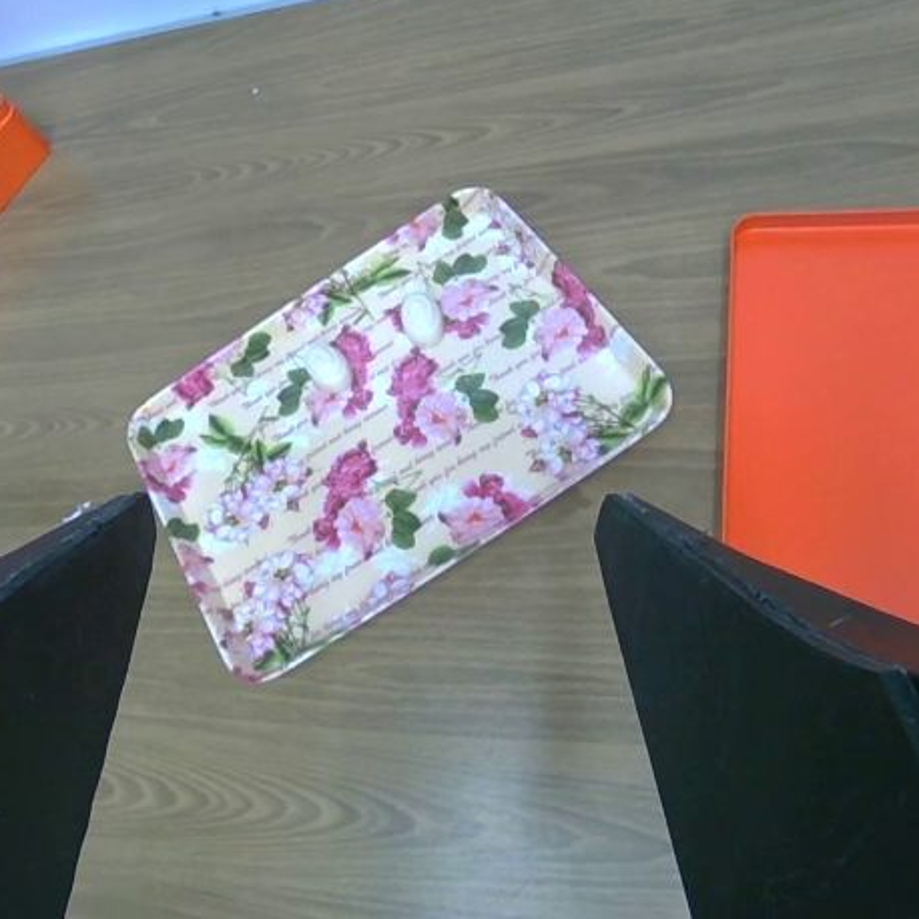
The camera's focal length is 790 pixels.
From the camera's view, compared with the flat orange lid at (865, 398), is the flowered tray at (522, 378) right or left? -> Left
From this view, does the flowered tray at (522, 378) appear wider than 0.52 m? Write 1 for yes and 0 for no. -> 0
